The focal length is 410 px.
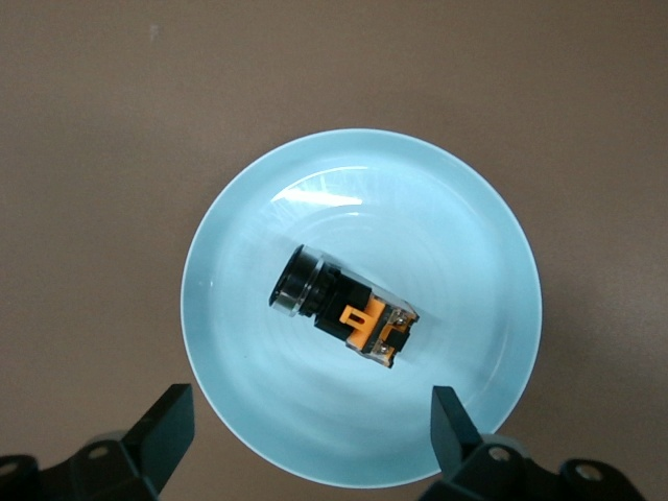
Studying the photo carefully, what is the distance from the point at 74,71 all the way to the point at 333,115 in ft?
0.532

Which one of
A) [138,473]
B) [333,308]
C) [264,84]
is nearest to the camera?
[138,473]

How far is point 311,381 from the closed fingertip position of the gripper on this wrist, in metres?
0.064

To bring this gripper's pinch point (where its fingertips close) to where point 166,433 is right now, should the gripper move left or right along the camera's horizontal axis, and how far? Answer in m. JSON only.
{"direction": "left", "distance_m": 0.044}

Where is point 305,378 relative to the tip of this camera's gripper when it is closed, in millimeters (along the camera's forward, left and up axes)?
(64, 8, -7)

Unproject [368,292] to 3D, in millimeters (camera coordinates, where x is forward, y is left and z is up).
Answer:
(191, -15, -18)

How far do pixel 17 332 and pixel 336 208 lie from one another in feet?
0.717

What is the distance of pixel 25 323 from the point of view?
25.3cm

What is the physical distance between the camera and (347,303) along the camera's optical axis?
0.617 ft

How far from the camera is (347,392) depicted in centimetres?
22.5

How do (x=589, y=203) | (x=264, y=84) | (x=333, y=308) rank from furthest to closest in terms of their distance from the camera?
(x=264, y=84), (x=589, y=203), (x=333, y=308)

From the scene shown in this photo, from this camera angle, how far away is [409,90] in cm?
21.8

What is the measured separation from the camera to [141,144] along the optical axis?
0.239 meters

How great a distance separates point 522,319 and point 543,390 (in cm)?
4.6

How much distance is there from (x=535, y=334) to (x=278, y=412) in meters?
0.143

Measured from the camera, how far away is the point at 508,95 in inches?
8.34

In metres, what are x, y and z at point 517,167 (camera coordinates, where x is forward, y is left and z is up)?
(0.213, -0.095, 0.046)

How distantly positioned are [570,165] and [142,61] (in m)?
0.248

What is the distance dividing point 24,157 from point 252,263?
162 mm

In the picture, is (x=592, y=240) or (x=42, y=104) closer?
(x=592, y=240)

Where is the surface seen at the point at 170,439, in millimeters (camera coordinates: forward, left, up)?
(131, 55, -60)

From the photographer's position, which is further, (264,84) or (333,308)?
(264,84)

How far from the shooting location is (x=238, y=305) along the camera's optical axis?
230 millimetres

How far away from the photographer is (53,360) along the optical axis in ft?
0.826

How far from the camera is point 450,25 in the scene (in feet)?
0.704

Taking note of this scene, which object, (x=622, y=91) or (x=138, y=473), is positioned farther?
(x=622, y=91)

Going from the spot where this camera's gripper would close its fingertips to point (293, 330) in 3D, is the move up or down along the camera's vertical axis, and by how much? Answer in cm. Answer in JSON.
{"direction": "up", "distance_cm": 2.0}
